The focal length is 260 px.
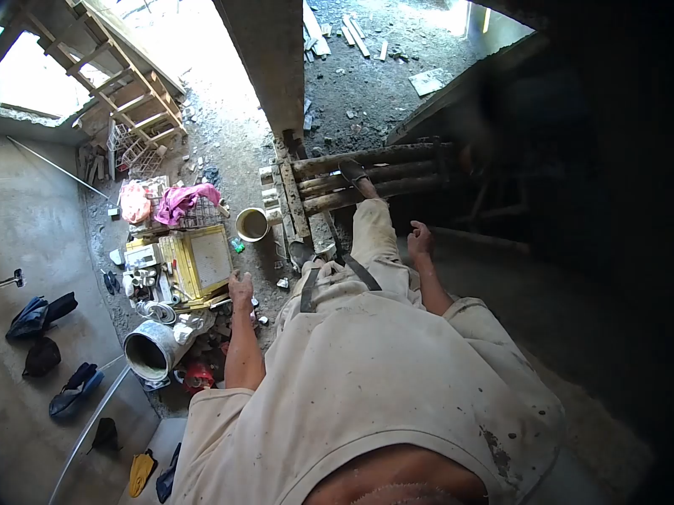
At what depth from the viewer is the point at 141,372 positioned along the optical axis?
1.95 m

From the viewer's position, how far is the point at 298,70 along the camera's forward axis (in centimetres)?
67.8

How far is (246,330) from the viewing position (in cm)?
49.2

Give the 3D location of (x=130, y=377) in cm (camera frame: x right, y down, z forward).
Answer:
(-271.2, 168.4, 231.2)

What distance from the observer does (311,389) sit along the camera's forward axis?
23.9cm

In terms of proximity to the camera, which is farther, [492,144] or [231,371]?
[492,144]

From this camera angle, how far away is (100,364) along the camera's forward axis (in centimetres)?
192.1

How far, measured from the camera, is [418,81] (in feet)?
9.12

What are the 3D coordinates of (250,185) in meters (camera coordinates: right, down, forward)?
(-0.946, -0.750, 2.677)

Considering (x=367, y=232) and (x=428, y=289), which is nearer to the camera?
(x=428, y=289)

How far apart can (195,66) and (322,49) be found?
168.0 centimetres

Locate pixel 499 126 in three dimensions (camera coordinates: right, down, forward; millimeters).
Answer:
(1106, -840, 1331)

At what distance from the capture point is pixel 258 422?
20.8 centimetres

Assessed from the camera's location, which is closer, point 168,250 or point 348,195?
point 348,195

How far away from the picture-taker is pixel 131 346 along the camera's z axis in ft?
6.30

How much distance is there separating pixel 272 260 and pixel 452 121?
7.031 ft

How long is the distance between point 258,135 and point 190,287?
1776 mm

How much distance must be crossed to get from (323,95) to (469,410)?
126.87 inches

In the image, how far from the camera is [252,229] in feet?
8.26

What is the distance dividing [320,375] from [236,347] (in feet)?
0.83

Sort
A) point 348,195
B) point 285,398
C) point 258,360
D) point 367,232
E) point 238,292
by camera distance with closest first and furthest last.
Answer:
1. point 285,398
2. point 258,360
3. point 238,292
4. point 367,232
5. point 348,195

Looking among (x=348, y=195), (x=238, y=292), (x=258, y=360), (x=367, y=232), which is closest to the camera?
(x=258, y=360)

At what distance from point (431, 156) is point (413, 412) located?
1458 mm
